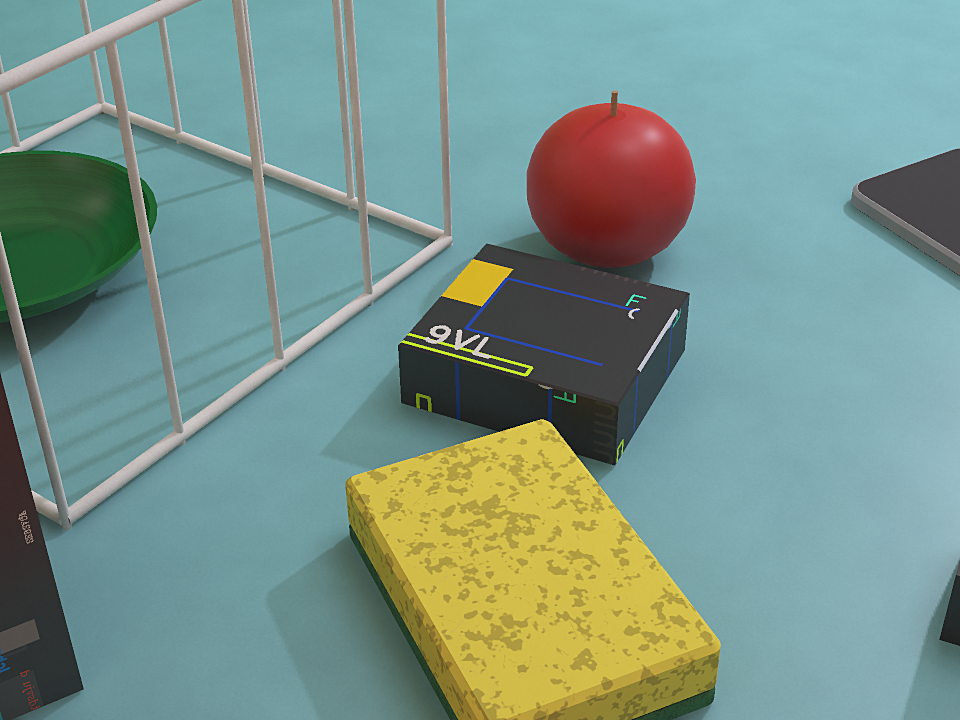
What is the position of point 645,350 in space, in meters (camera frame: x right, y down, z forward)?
(0.058, -0.003, 0.513)

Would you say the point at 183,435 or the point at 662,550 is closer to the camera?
the point at 662,550

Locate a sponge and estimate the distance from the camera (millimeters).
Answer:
[528, 586], 426 millimeters

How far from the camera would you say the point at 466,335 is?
522 millimetres

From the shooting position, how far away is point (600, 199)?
1.852ft

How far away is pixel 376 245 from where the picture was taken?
24.46 inches

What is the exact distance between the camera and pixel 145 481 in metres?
0.50

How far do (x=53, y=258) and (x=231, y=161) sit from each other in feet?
0.34

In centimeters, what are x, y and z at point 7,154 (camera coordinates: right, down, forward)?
(-20.6, -9.0, 64.1)

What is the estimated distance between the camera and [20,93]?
0.74 m

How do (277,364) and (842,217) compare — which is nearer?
(277,364)

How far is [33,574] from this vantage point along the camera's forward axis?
0.40 meters

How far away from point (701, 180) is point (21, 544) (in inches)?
14.72

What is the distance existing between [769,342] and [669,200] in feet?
0.22

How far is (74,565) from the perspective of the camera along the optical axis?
18.55 inches

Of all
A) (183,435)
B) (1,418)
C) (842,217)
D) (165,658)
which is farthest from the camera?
(842,217)

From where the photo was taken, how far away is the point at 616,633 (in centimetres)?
41.1

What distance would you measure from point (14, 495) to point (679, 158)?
0.30 metres
